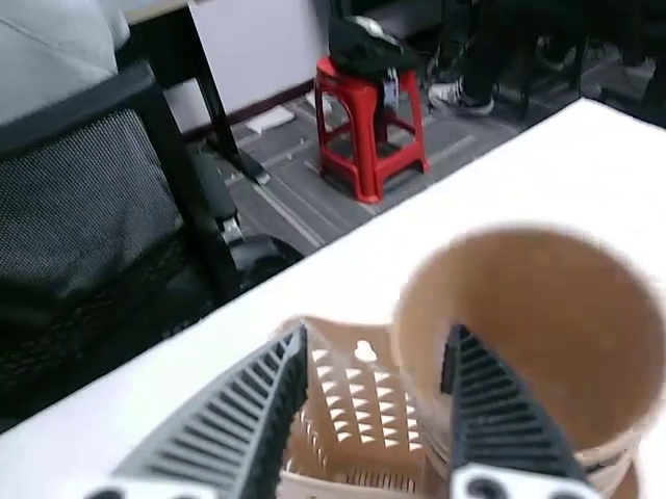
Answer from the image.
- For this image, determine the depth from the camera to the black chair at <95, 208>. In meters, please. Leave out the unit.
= 0.507
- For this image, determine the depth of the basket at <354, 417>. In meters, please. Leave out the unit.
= 0.262
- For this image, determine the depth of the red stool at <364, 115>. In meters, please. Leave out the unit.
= 1.255
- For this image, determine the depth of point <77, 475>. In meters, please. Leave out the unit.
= 0.325
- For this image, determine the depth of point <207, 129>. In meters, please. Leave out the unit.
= 1.734
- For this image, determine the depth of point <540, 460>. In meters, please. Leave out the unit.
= 0.079
